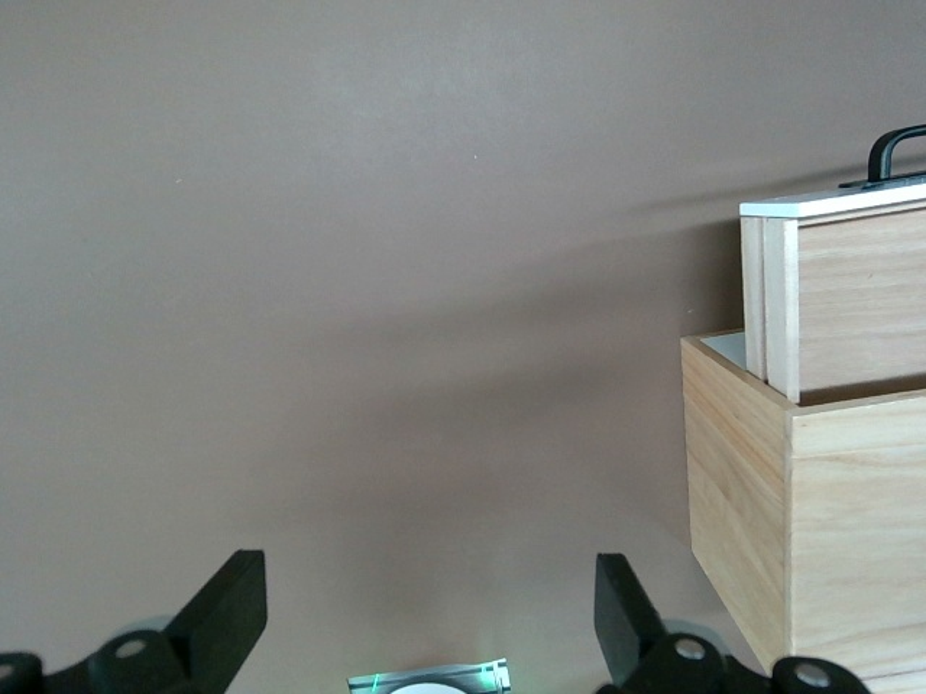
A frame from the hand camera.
[request] Should the end effector go left or right so it's aligned with the drawer at [855, 289]?
[reply] Right.
[request] how far till the fingertips are even with the drawer at [855, 289]
[reply] 255 millimeters.
[request] In the hand cam, gripper up or down to aim squarely at the drawer at [855, 289]?
[reply] Up.
